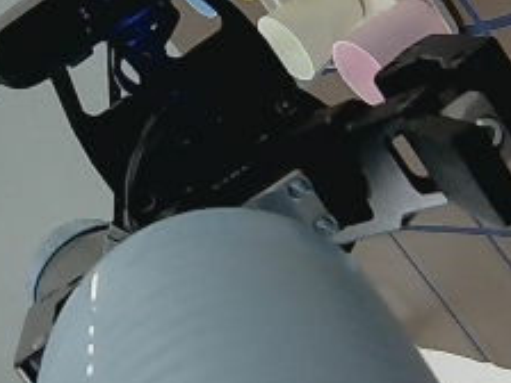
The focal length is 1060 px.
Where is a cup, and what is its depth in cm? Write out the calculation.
Pixel: (407, 21)
Opposite edges: (346, 84), (427, 3)
Size in the image = sqrt((427 - 346)**2 + (84 - 3)**2) = 115 px
Actual size ~ 10.1 cm
Depth = focal length * actual size / size in the image = 1060 * 10.1 / 115 = 93.1 cm
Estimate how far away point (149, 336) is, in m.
0.169
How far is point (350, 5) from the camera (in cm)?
103.4
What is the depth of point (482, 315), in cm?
134.9
